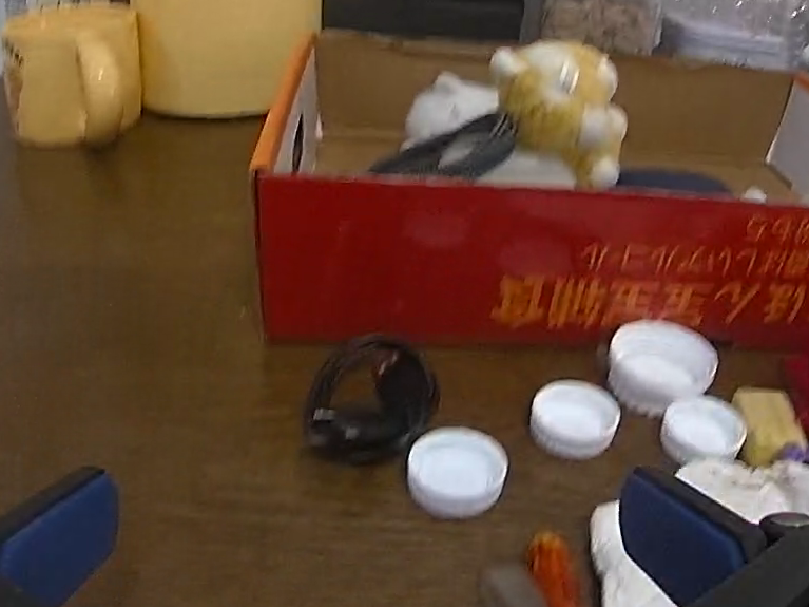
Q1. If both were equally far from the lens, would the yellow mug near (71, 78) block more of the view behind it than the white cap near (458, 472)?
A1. yes

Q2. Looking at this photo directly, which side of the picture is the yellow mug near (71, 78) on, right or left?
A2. left

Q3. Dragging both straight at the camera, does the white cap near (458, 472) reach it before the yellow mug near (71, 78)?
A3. yes

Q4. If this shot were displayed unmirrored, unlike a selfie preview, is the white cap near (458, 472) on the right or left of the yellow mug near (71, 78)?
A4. right

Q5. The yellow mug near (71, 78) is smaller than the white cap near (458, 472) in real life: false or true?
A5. false

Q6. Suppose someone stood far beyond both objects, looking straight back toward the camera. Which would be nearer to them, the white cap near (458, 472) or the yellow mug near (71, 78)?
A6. the yellow mug

